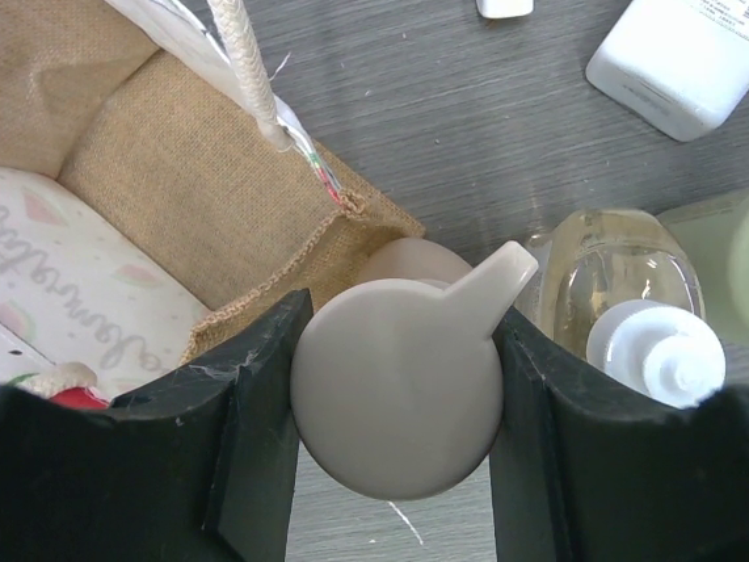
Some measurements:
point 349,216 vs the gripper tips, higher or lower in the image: higher
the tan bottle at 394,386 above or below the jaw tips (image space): below
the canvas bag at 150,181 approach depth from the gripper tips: 16.9 centimeters
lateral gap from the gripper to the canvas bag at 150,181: 16.5 centimeters left
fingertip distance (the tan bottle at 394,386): 4.0 centimeters
